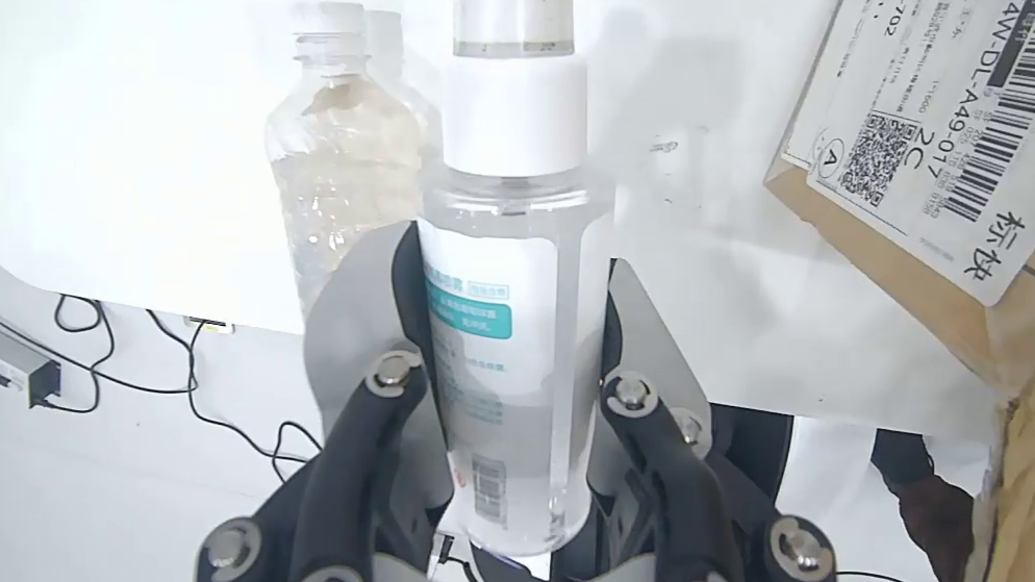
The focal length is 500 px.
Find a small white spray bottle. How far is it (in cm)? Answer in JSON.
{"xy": [519, 221], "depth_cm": 9.0}
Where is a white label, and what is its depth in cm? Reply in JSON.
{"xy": [985, 68], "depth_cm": 10.8}
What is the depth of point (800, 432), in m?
0.645
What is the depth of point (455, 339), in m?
0.104
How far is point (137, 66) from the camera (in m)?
0.249
